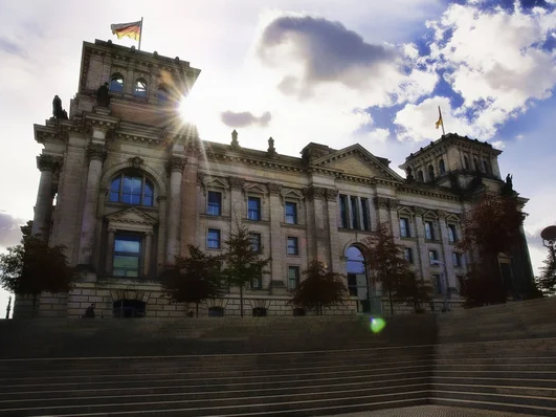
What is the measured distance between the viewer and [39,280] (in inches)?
1035

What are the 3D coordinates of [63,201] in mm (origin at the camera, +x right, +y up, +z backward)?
(-16581, 523, -33509)

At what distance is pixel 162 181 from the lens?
3777 centimetres

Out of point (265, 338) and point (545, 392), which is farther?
point (265, 338)

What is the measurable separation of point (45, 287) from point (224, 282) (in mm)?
12136

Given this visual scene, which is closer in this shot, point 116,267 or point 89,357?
point 89,357

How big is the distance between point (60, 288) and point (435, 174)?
51687mm

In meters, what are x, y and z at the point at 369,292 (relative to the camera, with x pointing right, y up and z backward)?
(9.41, -8.70, -44.31)

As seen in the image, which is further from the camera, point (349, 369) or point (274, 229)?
point (274, 229)

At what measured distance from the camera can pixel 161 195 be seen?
3730 cm

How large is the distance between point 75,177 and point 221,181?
12.4m

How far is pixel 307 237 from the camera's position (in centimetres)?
4328

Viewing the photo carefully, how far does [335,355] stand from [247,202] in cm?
2345

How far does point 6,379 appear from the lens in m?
15.1

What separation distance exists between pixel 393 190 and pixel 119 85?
103ft

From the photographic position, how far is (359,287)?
4445 centimetres

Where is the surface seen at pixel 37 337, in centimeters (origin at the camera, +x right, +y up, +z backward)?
(-1056, -567, -1904)

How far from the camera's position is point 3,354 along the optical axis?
701 inches

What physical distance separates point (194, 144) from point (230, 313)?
15.5 meters

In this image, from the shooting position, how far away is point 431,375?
62.2 ft

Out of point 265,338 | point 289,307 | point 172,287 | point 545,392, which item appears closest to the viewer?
point 545,392

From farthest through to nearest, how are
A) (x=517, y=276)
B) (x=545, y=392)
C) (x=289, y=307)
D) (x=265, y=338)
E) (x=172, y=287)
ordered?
(x=517, y=276) > (x=289, y=307) > (x=172, y=287) > (x=265, y=338) > (x=545, y=392)

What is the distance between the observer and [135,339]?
20.4m
